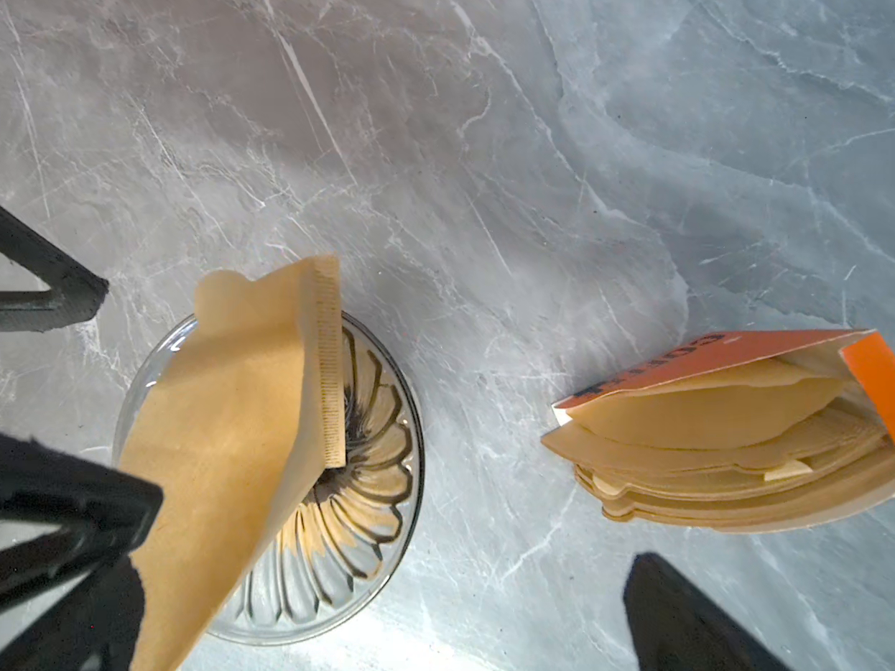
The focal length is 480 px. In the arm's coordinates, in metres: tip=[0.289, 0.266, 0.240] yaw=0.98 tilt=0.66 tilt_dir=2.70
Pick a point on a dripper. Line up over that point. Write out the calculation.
Dripper: pixel (372, 475)
Spot straight below the gripper: (408, 502)
Gap right in the picture ≈ -0.013 m
Gap up in the picture ≈ 0.007 m
Picture right, in the arm's axes = (cos(yaw), sin(yaw)) = (cos(0.98), sin(0.98)) = (0.557, 0.830)
Picture up, in the arm's axes = (-sin(yaw), cos(yaw)) = (-0.830, 0.557)
Move = gap right · picture right + gap up · picture up = -0.013 · (0.557, 0.830) + 0.007 · (-0.830, 0.557) = (-0.013, -0.007) m
New position = tip + move = (0.289, 0.266) + (-0.013, -0.007) = (0.276, 0.259) m
Length of the move = √((-0.013)² + (-0.007)²) = 0.015 m
Lined up before moving (within 0.02 m)? 0.015 < 0.02, so yes
